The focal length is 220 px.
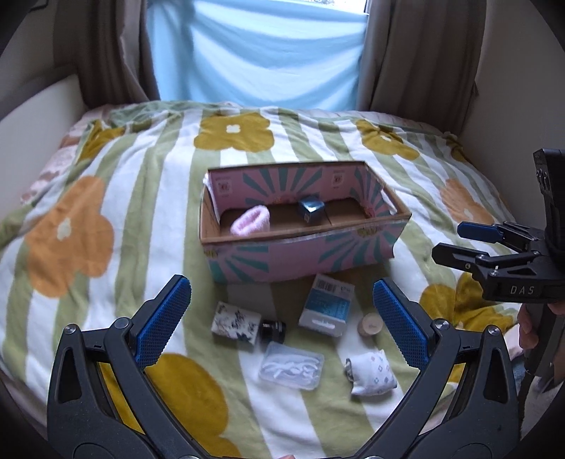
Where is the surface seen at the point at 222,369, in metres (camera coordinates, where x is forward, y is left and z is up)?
(0.233, 0.082, -0.209)

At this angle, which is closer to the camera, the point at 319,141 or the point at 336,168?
the point at 336,168

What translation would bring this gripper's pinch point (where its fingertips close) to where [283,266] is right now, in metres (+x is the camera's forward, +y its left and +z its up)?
(0.176, -0.001, -0.037)

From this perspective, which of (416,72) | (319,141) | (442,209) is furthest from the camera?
(416,72)

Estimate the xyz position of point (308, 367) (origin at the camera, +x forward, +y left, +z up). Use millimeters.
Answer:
(245, -35, -208)

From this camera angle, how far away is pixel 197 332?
0.26 m

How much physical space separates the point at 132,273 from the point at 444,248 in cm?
43.1

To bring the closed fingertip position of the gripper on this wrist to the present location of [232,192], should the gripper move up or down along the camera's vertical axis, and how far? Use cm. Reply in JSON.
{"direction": "up", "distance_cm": 8.0}

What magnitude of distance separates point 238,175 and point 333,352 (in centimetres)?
33.9

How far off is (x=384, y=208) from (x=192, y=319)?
0.37m

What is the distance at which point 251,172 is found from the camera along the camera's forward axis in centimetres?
38.9

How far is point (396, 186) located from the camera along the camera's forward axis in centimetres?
53.8

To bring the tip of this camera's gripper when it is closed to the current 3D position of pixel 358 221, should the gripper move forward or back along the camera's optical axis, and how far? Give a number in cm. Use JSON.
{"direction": "forward", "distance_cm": 15.6}

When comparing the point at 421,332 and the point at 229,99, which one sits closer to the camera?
the point at 421,332

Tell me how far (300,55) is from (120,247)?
1102mm

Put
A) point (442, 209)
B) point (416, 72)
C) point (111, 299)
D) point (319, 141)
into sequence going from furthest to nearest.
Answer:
point (416, 72) > point (319, 141) > point (442, 209) > point (111, 299)

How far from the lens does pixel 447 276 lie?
1.067 feet

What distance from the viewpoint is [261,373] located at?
0.24 meters

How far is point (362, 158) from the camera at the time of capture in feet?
2.12

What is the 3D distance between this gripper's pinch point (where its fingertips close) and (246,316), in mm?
188

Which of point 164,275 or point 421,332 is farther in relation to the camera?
point 164,275

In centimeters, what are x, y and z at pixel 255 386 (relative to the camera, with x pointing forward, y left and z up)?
(22.2, 3.7, -22.8)

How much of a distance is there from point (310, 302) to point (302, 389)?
13.4 centimetres

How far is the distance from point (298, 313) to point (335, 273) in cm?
9.3

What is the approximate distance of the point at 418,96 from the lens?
898mm

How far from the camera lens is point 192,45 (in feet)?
2.44

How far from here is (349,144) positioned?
2.289 feet
